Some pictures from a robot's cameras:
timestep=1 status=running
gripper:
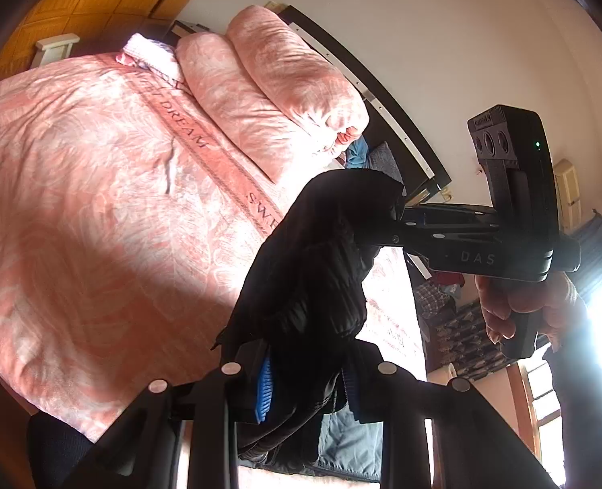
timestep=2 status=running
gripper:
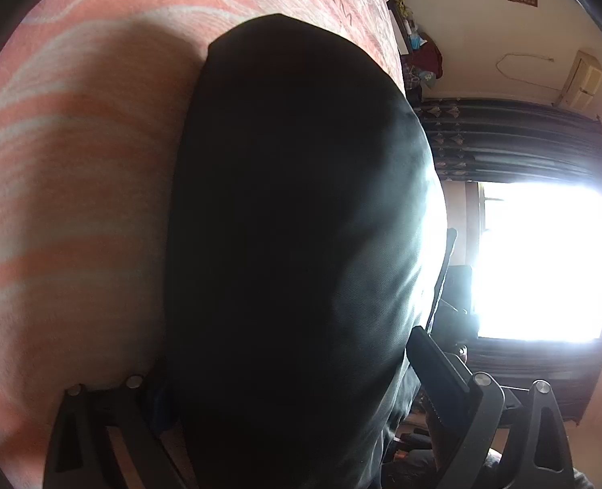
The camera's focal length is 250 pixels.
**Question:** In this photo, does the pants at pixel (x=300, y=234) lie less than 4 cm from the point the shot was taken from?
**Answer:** no

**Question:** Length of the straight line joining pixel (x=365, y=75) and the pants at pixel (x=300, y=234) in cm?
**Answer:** 6.4 cm

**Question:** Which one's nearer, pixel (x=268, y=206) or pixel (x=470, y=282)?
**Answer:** pixel (x=268, y=206)

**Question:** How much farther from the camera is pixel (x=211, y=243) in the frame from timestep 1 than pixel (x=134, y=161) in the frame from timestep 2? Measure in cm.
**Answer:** 37.0 cm

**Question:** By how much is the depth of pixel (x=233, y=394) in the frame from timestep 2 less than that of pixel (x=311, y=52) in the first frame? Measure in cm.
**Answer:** 56.5 cm

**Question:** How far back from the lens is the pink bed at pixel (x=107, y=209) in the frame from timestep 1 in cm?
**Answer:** 29.9 cm

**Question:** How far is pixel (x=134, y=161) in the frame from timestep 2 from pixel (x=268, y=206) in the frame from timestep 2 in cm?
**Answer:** 4.9 cm

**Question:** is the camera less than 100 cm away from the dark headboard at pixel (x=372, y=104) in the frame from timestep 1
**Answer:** no

